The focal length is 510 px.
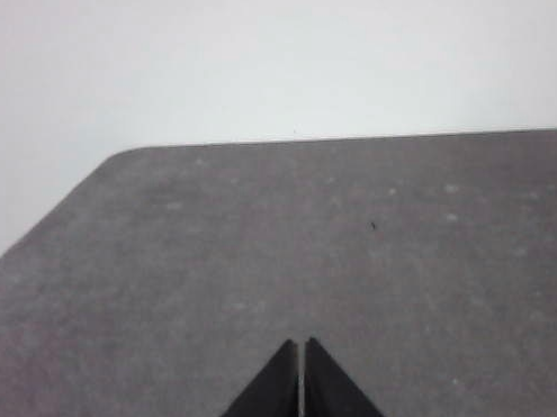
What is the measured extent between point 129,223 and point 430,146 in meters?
0.398

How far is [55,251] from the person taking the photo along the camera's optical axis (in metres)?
0.478

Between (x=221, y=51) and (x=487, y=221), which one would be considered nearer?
(x=487, y=221)

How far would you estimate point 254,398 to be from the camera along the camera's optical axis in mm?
91

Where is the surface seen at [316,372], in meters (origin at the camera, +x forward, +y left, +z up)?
(0.101, -0.008, -0.033)

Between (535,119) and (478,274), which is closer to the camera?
(478,274)

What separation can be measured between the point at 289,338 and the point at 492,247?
0.206 meters

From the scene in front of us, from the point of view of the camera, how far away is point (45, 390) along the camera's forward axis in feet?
1.031

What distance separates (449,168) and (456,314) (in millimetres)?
293

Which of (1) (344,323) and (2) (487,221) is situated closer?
(1) (344,323)

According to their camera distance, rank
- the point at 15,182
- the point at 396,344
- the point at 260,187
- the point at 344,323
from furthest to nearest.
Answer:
1. the point at 15,182
2. the point at 260,187
3. the point at 344,323
4. the point at 396,344

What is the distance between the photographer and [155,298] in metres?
0.397

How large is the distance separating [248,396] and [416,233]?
1.297ft

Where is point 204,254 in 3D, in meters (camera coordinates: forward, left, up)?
(0.453, 0.066, -0.041)

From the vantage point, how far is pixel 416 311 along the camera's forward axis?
35.8 centimetres

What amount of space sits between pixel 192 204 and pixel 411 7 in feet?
1.223

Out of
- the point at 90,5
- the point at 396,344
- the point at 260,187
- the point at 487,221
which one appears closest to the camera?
the point at 396,344

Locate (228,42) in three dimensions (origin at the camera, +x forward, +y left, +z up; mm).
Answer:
(682, 64, 217)

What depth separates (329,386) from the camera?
95 millimetres

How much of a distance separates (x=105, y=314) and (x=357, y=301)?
0.612 ft

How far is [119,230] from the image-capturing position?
50.7cm

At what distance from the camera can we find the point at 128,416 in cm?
29.0

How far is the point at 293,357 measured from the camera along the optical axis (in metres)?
0.111
